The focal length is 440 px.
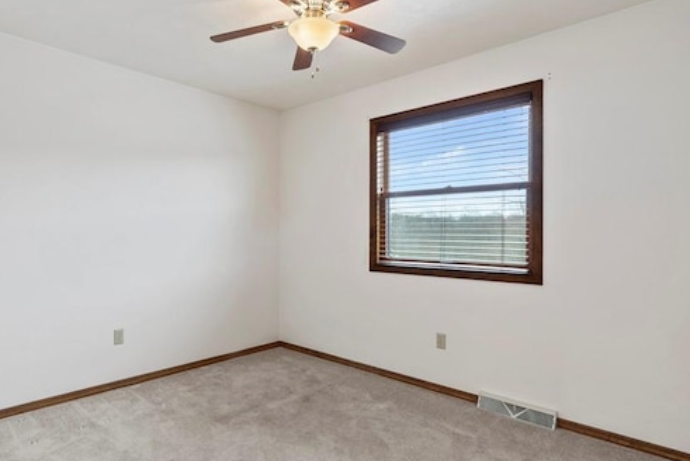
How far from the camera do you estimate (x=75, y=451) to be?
221 centimetres

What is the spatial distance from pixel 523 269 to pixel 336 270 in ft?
5.29

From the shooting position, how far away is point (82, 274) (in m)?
2.97

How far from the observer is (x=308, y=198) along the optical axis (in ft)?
14.0

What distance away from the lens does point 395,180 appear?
147 inches

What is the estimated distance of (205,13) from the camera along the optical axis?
8.03 feet

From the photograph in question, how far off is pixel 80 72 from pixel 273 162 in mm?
1933

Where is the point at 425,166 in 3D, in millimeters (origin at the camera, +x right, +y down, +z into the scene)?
(624, -506, 3561)

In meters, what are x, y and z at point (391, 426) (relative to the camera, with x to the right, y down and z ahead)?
(0.28, 1.21, 2.71)

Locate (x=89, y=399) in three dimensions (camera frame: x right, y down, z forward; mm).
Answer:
(-1795, 1188, 2891)

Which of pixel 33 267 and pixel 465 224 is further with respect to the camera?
pixel 465 224

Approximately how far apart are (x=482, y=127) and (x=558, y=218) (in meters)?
0.85

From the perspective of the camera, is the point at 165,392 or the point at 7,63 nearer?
the point at 7,63

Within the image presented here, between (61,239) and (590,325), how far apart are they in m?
3.46

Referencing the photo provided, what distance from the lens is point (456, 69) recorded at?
3319mm

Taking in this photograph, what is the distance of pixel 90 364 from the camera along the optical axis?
301 centimetres

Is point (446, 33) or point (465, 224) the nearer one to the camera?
point (446, 33)

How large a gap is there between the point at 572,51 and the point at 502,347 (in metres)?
1.93

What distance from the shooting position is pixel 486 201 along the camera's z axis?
10.6ft

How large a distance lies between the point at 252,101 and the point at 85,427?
3.04 m

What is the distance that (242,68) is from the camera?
3276 millimetres
